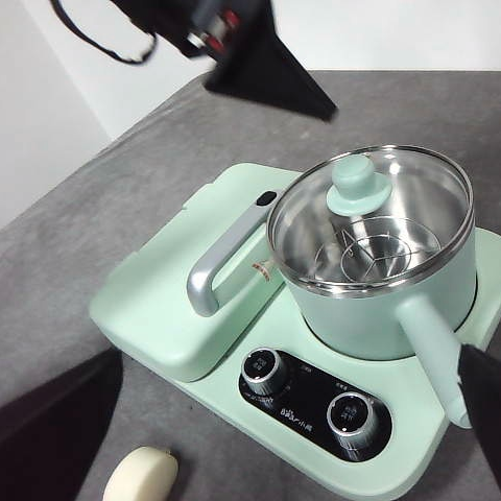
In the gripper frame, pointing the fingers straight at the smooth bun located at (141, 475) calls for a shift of 11.9 cm to the left and 23.2 cm down.
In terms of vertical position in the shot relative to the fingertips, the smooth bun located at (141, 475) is further down.
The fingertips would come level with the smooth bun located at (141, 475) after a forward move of 18.2 cm.
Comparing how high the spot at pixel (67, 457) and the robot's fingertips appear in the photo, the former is lower.
